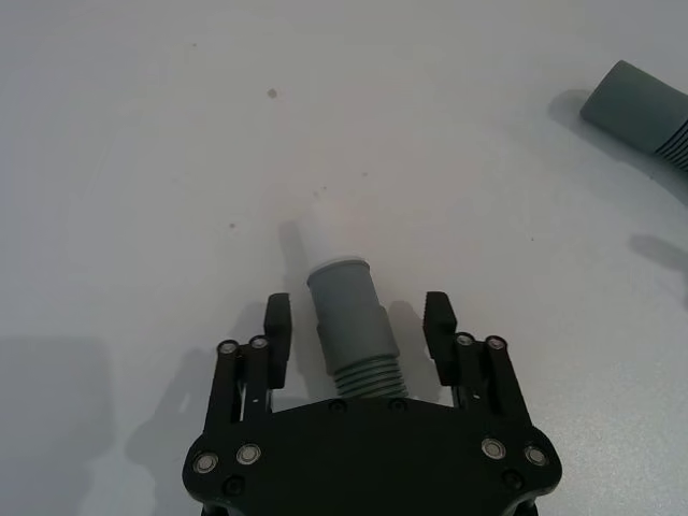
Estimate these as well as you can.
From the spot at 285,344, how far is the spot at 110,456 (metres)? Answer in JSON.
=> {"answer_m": 0.08}
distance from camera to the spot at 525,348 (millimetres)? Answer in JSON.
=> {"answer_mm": 168}
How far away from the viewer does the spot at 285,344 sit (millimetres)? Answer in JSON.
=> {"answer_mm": 147}
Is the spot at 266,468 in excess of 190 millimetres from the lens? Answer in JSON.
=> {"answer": false}
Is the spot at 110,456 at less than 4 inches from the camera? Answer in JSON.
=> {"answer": false}
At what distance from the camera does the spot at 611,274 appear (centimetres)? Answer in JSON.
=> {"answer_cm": 18}
